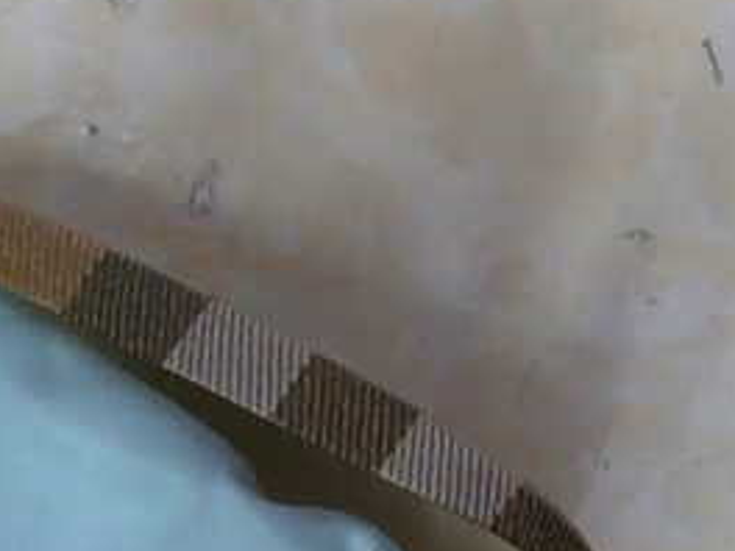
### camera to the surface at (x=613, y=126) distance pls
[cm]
18.6

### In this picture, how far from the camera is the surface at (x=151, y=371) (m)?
0.163

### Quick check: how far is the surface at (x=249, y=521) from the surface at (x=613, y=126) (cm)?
8.9

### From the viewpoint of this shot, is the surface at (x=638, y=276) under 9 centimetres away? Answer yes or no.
No.

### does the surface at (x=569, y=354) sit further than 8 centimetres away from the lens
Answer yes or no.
Yes.

